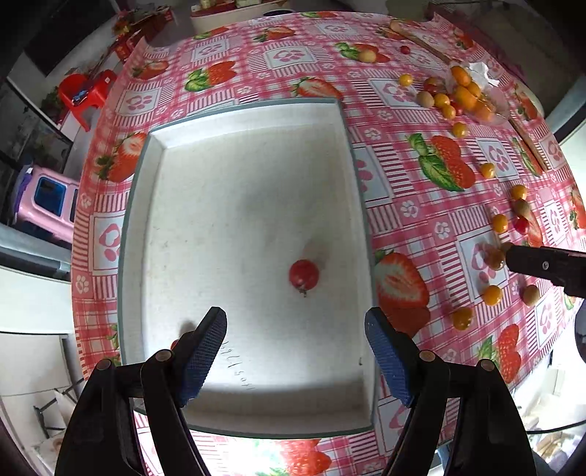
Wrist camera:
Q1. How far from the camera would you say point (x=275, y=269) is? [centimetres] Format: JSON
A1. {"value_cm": 18.3}

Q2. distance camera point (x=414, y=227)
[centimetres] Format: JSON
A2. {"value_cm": 19.2}

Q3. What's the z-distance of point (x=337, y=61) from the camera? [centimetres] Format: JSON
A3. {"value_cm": 25.4}

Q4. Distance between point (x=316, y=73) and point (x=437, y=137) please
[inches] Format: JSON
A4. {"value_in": 7.2}

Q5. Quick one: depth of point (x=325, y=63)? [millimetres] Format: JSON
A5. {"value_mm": 253}

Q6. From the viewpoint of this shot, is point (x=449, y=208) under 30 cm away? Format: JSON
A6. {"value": true}

